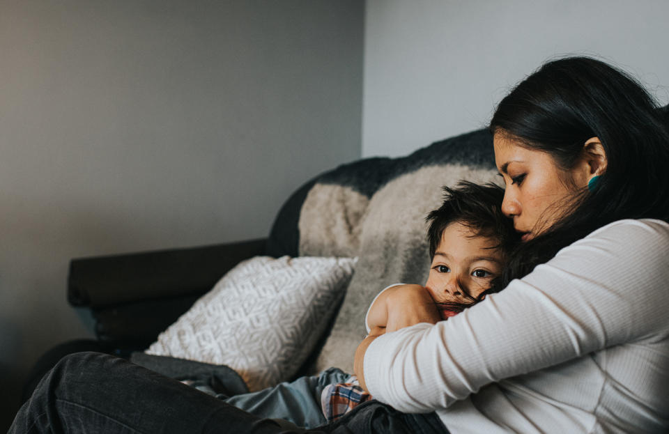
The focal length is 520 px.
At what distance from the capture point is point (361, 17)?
2469 mm

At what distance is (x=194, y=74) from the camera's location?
213 cm

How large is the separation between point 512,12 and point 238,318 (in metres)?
1.23

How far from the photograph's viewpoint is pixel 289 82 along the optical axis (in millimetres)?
2334

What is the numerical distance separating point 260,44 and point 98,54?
0.65 m

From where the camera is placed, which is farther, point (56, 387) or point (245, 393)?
point (245, 393)

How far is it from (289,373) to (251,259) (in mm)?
525

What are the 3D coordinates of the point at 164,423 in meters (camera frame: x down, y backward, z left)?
(0.28, -0.71, 0.23)

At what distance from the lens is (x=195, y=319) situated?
1646 millimetres

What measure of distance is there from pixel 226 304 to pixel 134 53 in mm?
1074

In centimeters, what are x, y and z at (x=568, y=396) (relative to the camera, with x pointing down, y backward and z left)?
(22, -65, -29)

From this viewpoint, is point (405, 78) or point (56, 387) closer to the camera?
point (56, 387)

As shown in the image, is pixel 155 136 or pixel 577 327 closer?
pixel 577 327

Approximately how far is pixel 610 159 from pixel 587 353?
276 millimetres

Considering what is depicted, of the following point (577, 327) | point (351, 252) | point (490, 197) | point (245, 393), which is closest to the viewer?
point (577, 327)

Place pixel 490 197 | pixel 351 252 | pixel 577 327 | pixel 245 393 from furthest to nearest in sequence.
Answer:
pixel 351 252, pixel 245 393, pixel 490 197, pixel 577 327

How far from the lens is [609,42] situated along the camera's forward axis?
1301mm

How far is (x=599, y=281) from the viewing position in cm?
59

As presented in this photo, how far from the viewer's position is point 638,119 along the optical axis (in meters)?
0.75

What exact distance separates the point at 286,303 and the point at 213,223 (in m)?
0.87

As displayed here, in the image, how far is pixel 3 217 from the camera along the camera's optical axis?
6.02 feet

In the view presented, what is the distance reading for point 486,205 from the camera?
0.93m

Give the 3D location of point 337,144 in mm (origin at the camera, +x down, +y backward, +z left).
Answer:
(-346, -2482, -15)
